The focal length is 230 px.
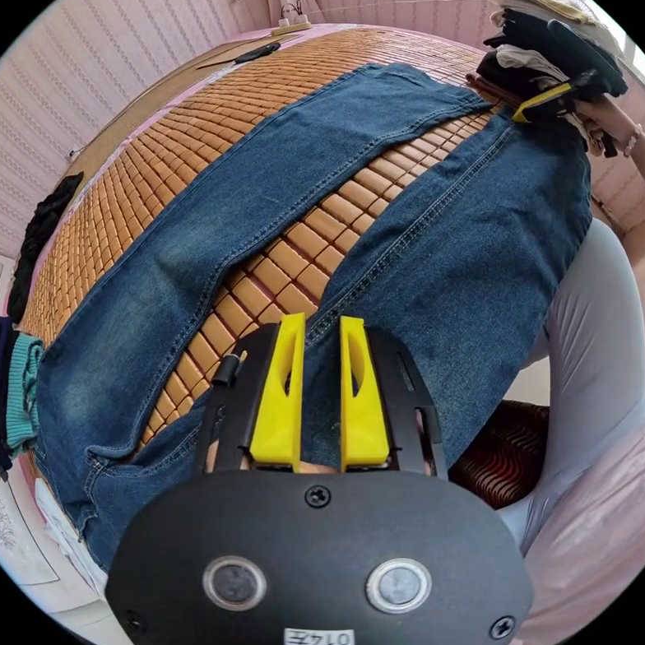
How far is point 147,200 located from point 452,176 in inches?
18.70

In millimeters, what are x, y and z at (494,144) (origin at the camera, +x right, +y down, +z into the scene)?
(233, -239, 201)

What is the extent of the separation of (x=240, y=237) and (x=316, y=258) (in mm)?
89

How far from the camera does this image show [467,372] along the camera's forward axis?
15.8 cm

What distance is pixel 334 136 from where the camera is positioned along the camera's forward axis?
0.814 feet

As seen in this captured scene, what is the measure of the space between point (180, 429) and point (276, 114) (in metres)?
0.47

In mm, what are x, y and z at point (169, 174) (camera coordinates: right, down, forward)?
(-280, -265, 315)

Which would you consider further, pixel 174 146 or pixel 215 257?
pixel 174 146

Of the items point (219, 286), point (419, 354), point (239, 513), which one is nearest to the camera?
point (239, 513)

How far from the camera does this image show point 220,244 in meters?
0.23

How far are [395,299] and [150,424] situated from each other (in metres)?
0.29

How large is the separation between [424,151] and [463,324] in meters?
0.22

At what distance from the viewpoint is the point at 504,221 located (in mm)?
174

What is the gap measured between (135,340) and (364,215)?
1.001ft

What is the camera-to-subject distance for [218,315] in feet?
0.73

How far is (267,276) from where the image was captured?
0.22m

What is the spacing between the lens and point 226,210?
0.25m

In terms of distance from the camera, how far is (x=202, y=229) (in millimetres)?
250

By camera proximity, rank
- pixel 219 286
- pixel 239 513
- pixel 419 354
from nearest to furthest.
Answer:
pixel 239 513 < pixel 419 354 < pixel 219 286

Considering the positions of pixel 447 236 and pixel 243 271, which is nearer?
pixel 447 236

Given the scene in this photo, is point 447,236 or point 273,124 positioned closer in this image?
point 447,236

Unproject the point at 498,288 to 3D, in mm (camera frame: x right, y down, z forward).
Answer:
(158, -29, 170)

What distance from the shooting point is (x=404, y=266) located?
18.5 centimetres
